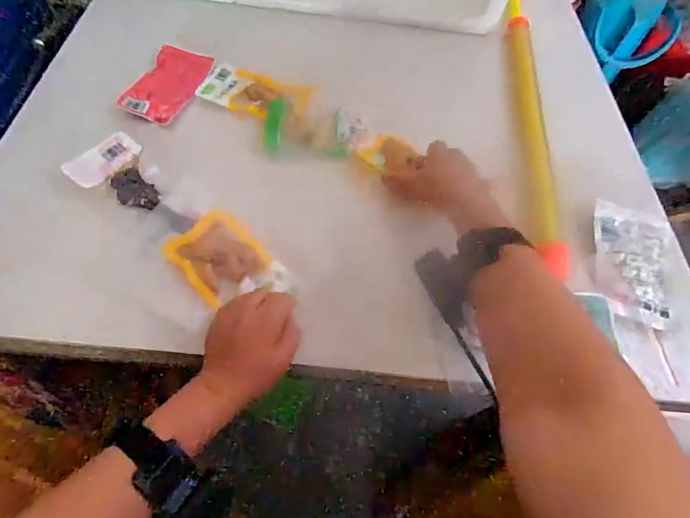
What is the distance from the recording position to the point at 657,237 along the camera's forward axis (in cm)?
51.8

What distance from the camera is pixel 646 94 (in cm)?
111.8

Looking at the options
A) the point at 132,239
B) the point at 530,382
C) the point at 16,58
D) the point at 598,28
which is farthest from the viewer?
the point at 598,28

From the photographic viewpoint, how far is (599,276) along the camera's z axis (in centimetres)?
49.8

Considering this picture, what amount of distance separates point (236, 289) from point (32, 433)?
21.2 cm

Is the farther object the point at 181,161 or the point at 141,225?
the point at 181,161

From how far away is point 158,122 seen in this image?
535 millimetres

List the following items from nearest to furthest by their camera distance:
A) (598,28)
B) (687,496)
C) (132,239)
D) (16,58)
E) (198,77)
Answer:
(687,496) < (132,239) < (198,77) < (16,58) < (598,28)

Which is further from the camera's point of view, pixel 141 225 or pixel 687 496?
pixel 141 225

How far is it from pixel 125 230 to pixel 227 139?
164 mm

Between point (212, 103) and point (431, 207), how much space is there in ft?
1.019

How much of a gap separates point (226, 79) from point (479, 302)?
445 mm

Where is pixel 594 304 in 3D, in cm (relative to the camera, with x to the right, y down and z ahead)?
(24.4, 4.2, 46.3)

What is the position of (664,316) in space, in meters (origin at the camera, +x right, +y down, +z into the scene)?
(0.317, 0.055, 0.474)

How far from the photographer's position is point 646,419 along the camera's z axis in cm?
27.1

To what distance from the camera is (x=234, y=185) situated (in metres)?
0.498

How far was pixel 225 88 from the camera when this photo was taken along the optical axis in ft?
1.867

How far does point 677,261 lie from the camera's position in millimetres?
510

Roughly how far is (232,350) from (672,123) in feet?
3.832

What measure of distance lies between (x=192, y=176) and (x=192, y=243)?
8.8 centimetres

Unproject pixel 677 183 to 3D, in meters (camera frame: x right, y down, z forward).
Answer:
(0.780, -0.185, 1.100)

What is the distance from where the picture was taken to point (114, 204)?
17.75 inches

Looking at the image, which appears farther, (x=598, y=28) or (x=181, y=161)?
(x=598, y=28)
